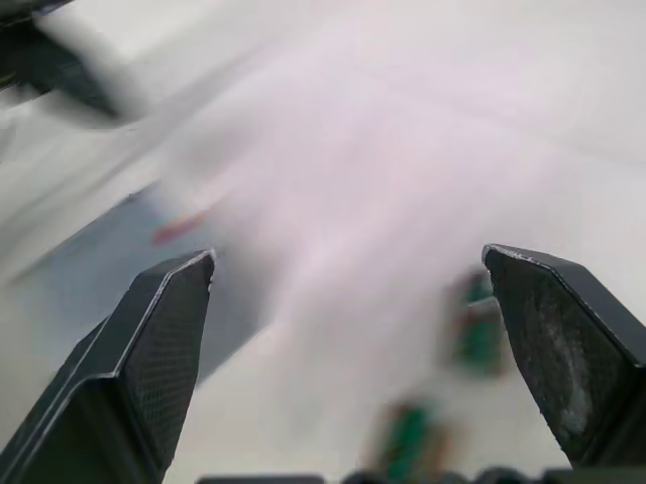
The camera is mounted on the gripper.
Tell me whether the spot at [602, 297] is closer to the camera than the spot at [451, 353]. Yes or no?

Yes.

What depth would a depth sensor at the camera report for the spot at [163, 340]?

Roughly 7.0 cm.

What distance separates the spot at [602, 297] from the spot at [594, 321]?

Roughly 0.6 cm.

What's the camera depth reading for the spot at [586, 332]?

Roughly 6.5 cm.

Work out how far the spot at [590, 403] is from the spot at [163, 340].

Roughly 7.2 cm.

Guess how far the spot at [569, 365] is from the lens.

Roughly 6.9 cm.

